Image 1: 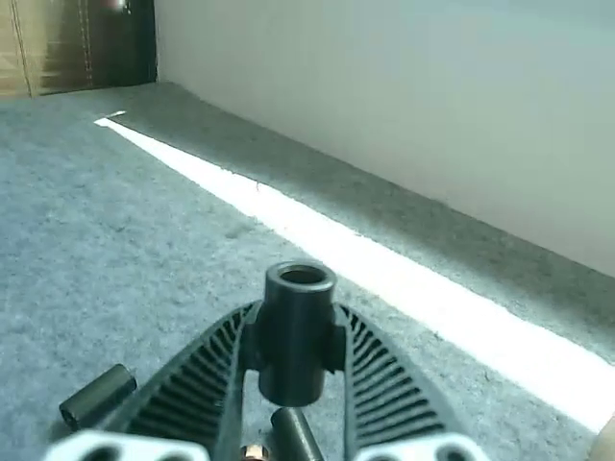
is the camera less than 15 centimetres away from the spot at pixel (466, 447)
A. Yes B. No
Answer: A.
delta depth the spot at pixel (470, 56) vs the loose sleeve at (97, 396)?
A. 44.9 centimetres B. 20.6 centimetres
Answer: B.
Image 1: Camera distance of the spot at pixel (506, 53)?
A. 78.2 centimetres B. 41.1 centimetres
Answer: B.
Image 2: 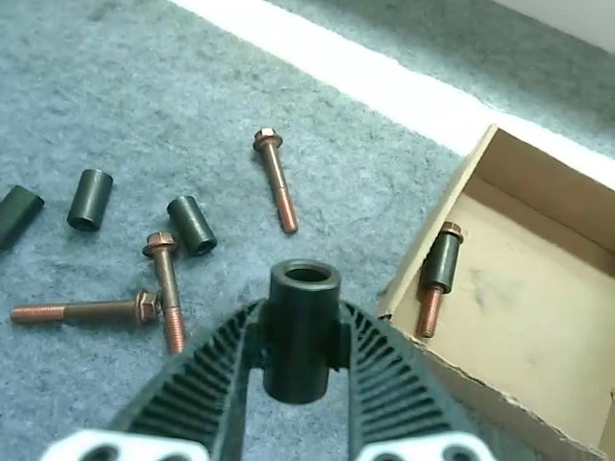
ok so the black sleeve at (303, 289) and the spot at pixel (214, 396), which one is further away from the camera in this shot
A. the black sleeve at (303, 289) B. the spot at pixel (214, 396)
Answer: A.
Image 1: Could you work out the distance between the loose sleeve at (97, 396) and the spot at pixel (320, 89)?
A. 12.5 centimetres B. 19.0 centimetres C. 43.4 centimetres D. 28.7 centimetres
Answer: C.
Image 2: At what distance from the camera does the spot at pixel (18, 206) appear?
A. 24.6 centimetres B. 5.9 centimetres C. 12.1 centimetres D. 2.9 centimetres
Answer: A.
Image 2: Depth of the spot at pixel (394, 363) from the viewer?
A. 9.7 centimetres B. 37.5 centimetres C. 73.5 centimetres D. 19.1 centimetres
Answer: A.
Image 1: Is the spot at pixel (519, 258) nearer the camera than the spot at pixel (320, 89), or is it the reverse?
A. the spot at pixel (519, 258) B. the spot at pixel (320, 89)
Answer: A.
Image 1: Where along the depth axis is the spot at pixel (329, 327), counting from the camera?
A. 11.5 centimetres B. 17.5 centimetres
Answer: A.
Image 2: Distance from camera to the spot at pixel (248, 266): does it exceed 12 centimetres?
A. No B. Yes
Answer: B.
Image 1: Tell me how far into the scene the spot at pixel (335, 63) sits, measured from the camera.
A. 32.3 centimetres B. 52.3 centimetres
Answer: B.
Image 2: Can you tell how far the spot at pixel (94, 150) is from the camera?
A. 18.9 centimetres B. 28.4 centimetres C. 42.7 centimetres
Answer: B.
